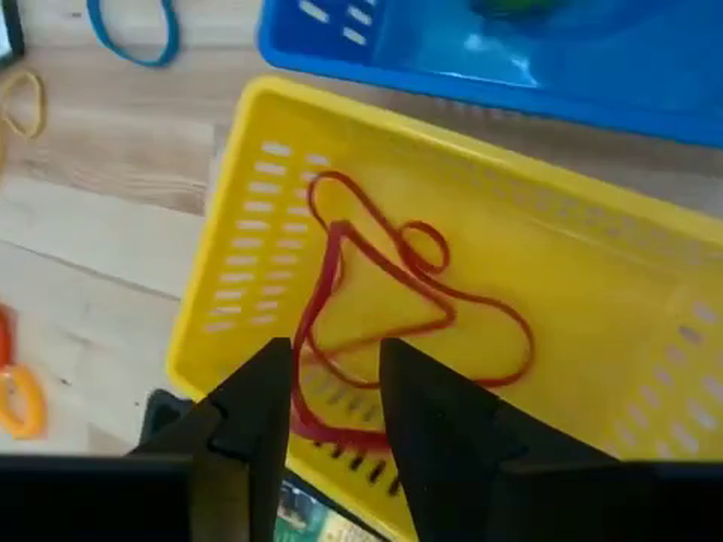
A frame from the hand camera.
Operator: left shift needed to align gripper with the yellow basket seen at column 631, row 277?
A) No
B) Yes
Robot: A
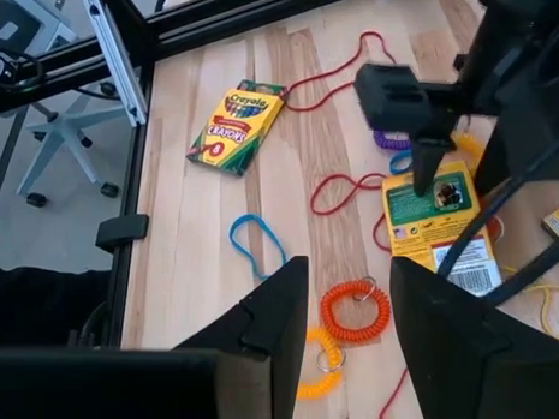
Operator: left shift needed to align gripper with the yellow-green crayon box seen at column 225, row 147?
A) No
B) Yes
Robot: B
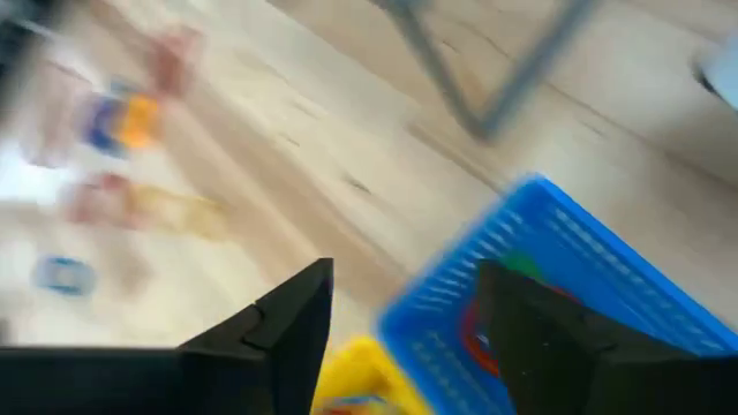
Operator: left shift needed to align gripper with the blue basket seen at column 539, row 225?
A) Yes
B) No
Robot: B
